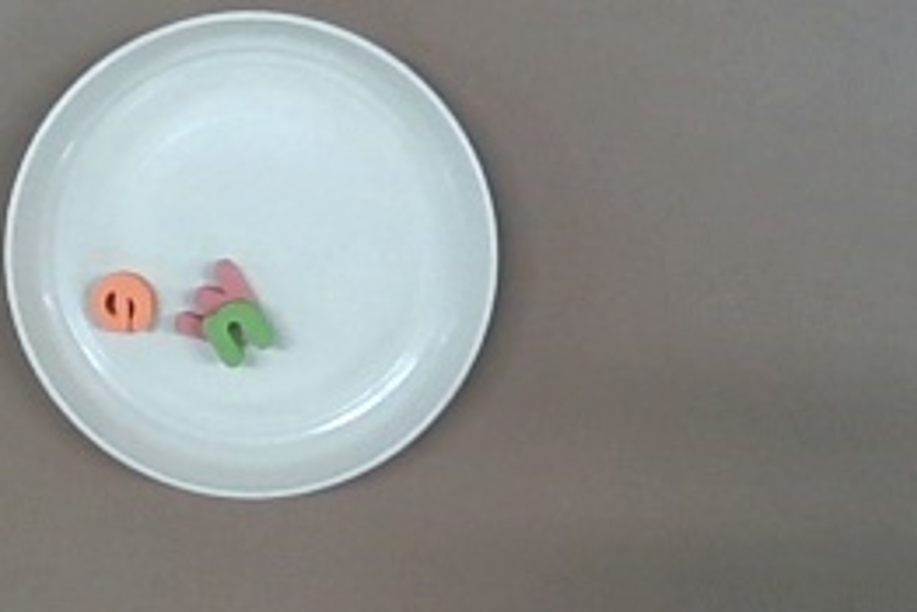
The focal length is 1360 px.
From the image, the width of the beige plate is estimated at 19.9 cm.
